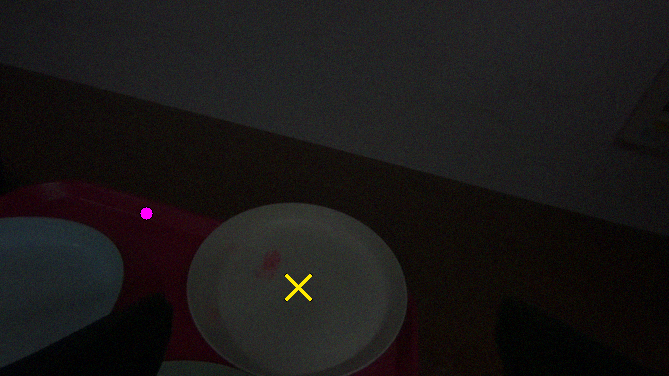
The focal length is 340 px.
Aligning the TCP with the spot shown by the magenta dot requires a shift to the left.
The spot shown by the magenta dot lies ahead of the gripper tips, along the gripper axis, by 246 millimetres.
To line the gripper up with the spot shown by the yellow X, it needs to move 31 millimetres to the left.
